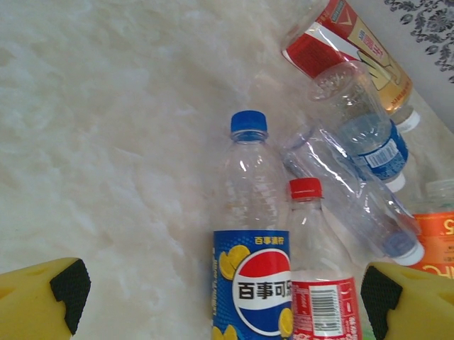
Q1. What's the sideways correction so the jaws line up with the blue-label bottle @ column 252, row 277? I need it in cm.
A1. 1.8 centimetres to the right

Q2. If the gripper were to line up with the red-capped bottle @ column 316, row 298, would it shift left or right?
[a] right
[b] left
A2. [a] right

Q3. Would the hand remain short of the blue-label bottle @ column 252, row 277 following a 4.5 centimetres forward move along its axis?
[a] No
[b] Yes
A3. [b] Yes

Q4. Determine if the end effector, advanced 10 centimetres along its pointing direction, would still be short of the red-capped bottle @ column 316, row 298.
[a] No
[b] Yes
A4. [a] No

